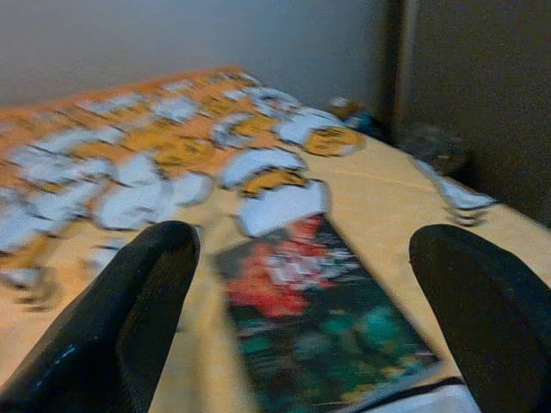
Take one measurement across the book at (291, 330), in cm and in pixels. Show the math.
Physical size ≈ 14.0 cm
Endpoints: (240, 352), (384, 292)
Size in the image = √((384 − 240)² + (352 − 292)²) = 156 px
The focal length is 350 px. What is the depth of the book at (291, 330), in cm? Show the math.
Depth = focal length × physical size ÷ size in the image = 350 × 14.0 ÷ 156 = 31.4 cm
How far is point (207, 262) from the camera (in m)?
0.388
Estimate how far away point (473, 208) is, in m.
0.420
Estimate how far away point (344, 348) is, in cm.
28.3
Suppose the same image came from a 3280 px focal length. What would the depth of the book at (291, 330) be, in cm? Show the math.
Depth = focal length × physical size ÷ size in the image = 3280 × 14.0 ÷ 156 = 294.4 cm
